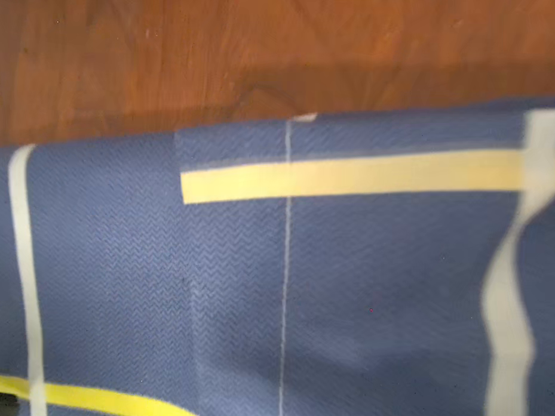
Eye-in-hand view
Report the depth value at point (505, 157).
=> It's about 115 mm away.
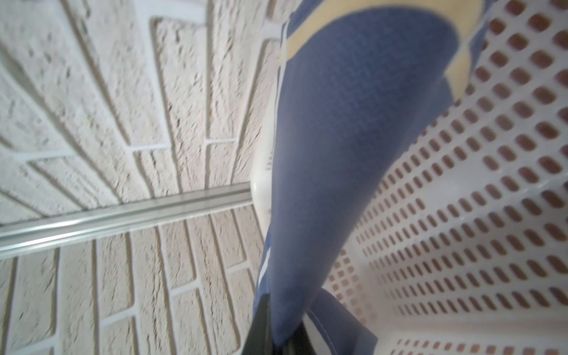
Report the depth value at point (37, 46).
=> It's about 141 mm away.
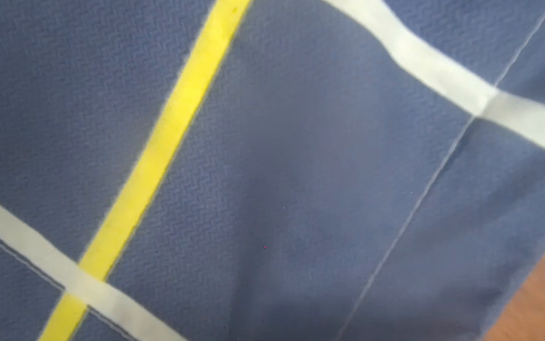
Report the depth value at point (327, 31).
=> It's about 113 mm away.
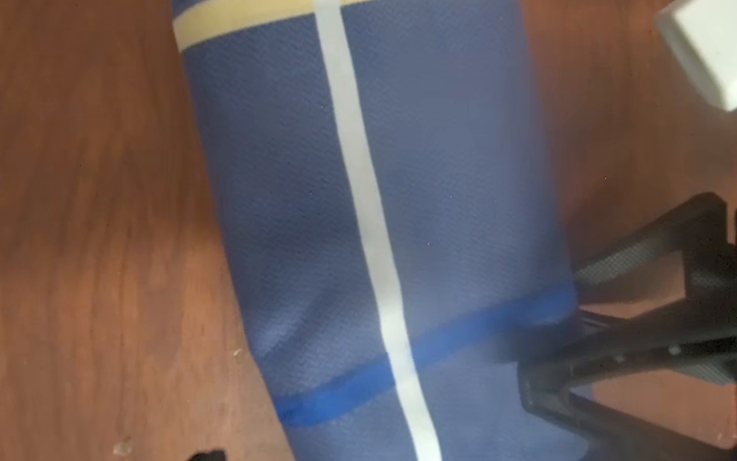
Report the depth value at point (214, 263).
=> It's about 180 mm away.
